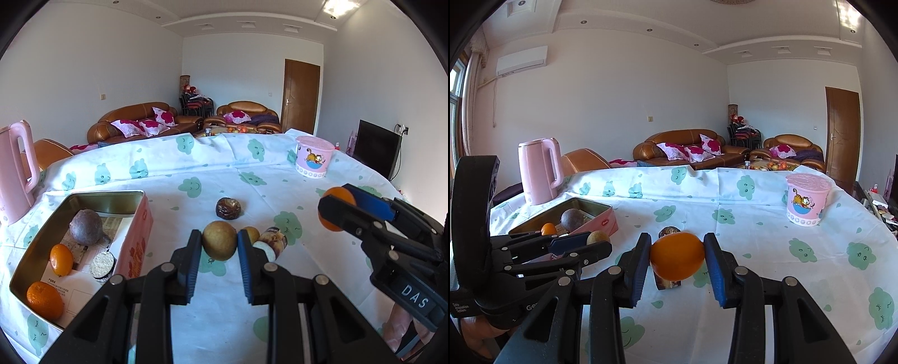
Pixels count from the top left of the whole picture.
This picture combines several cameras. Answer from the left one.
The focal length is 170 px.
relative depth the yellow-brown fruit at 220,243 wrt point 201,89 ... -3.68 m
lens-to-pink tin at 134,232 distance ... 0.16 m
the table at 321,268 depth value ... 0.16 m
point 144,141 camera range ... 0.37 m
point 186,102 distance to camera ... 3.52 m
